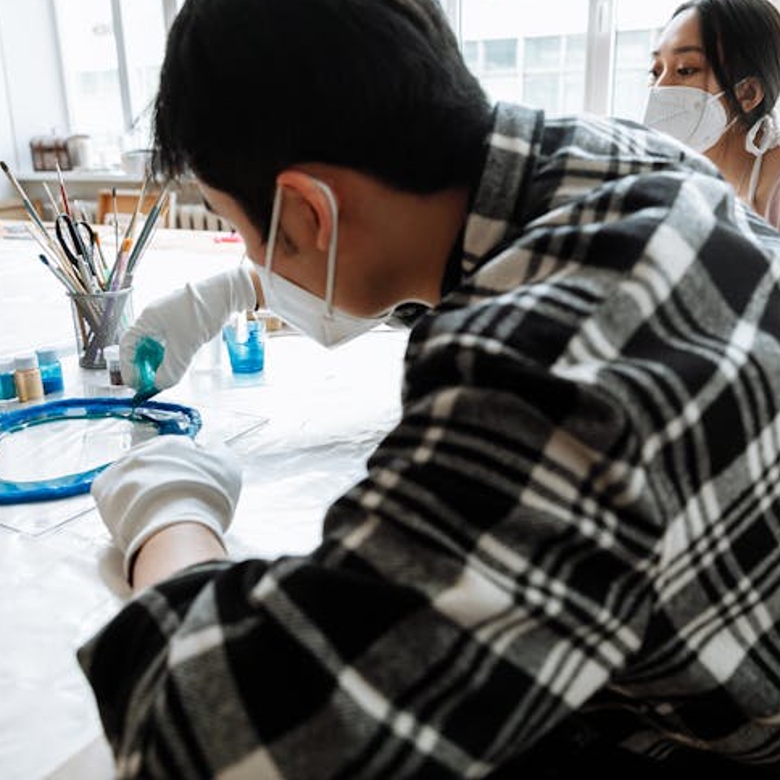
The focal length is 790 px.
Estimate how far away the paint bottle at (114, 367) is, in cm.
106.2
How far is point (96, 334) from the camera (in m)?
1.128
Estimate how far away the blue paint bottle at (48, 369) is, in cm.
104.1
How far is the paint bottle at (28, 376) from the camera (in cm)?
100.8
